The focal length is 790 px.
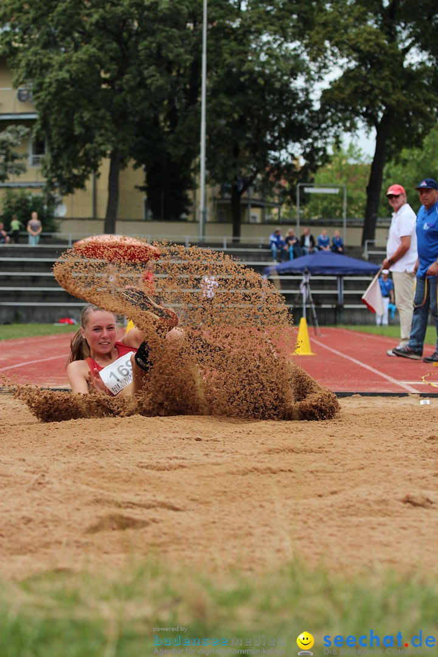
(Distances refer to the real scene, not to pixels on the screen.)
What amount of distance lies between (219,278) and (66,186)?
3280 centimetres

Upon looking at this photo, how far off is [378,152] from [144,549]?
3492 cm

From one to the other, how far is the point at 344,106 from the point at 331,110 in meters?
1.16

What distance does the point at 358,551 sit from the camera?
2598 mm

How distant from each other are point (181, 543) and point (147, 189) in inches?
1760

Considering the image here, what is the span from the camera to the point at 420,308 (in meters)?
10.4

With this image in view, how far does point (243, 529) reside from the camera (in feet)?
9.43

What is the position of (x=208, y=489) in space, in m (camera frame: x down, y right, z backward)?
(0.71, -0.04, -3.48)

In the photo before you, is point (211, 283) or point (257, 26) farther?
point (257, 26)

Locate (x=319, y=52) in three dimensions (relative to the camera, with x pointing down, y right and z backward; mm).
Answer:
(-11666, 4232, -33500)

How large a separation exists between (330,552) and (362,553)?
0.11m

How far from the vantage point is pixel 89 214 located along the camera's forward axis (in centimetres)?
4794

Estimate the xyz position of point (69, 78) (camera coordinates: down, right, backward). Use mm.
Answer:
(-10447, -6258, -33062)

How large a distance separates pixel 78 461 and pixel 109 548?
4.38 feet

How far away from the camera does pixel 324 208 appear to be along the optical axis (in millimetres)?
78750

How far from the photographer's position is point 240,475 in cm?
375

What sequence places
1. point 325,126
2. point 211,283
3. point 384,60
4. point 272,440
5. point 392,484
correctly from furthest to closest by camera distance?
point 325,126 > point 384,60 > point 211,283 > point 272,440 > point 392,484

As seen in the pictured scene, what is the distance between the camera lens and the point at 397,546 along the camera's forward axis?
265 cm

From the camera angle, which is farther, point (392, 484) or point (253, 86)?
point (253, 86)

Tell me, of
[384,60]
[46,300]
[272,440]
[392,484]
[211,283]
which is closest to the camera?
[392,484]

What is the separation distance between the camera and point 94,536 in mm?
2828

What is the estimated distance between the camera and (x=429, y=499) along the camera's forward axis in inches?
129

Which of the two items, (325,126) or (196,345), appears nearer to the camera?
(196,345)
